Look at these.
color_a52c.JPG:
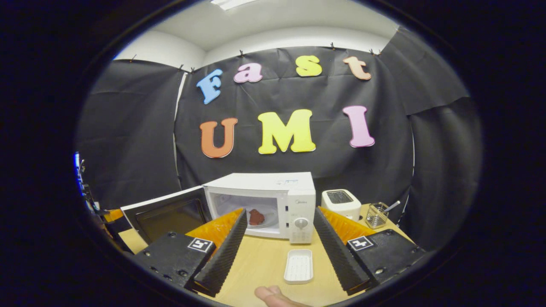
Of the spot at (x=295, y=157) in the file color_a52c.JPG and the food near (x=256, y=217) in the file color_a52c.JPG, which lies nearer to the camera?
the food near (x=256, y=217) in the file color_a52c.JPG
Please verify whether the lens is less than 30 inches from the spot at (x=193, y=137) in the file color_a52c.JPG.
no
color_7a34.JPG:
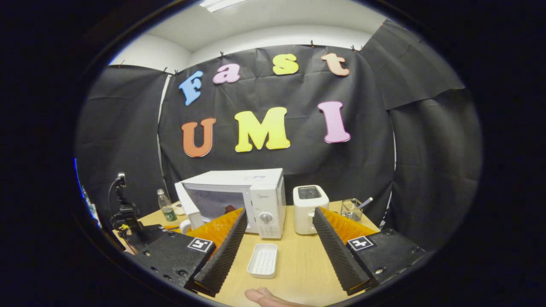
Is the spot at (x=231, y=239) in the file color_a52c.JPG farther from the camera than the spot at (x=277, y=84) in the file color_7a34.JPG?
no
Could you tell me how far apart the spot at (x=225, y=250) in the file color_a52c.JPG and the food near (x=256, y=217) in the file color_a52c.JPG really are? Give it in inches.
22.2 inches
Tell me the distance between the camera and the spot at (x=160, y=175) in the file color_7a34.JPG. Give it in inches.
35.5 inches
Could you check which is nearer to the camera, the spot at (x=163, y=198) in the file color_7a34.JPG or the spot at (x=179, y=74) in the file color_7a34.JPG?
the spot at (x=163, y=198) in the file color_7a34.JPG
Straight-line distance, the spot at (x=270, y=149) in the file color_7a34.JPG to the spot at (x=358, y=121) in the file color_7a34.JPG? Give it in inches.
24.8 inches
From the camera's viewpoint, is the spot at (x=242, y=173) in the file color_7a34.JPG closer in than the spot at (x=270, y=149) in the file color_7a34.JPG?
yes
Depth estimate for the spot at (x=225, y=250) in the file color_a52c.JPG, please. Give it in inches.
2.7 inches
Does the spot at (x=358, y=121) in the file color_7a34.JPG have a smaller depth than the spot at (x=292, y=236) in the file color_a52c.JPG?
no
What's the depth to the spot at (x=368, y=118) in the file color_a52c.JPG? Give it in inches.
28.4 inches
